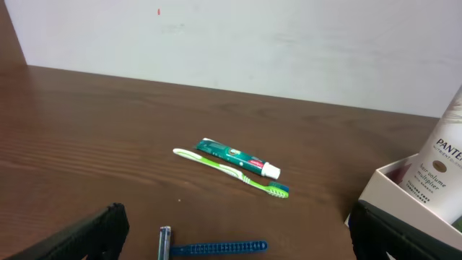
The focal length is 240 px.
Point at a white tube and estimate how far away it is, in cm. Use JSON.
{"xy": [432, 179], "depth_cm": 21.8}
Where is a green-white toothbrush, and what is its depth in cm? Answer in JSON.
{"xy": [276, 190], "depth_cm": 32.4}
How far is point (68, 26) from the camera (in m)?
0.558
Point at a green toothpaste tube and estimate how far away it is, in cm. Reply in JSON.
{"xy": [254, 165], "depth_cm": 34.8}
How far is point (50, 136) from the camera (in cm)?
37.7
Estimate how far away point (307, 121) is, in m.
0.520
